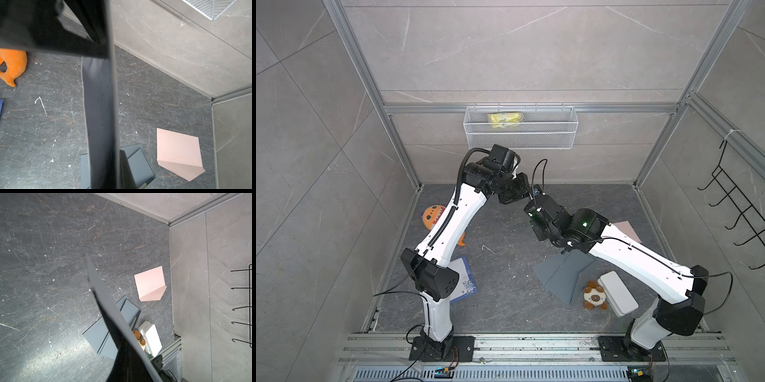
The 3D distance between point (207, 227) and point (74, 265) comes to 69 centimetres.
The direct distance between point (203, 215) and point (140, 349) works out to 76 centimetres.
Point (174, 237) appears at a camera distance of 71 centimetres.
Looking through the camera, point (74, 265) is about 35 centimetres away.
Relative to the camera, point (17, 289) sits at a depth of 28 centimetres.
Taking depth into account, point (27, 331) and point (174, 237) are 85 centimetres apart.
Comparing point (203, 215) and point (140, 349), the smaller distance from the camera belongs to point (140, 349).
By my estimate, point (207, 227) is 55 centimetres from the camera.
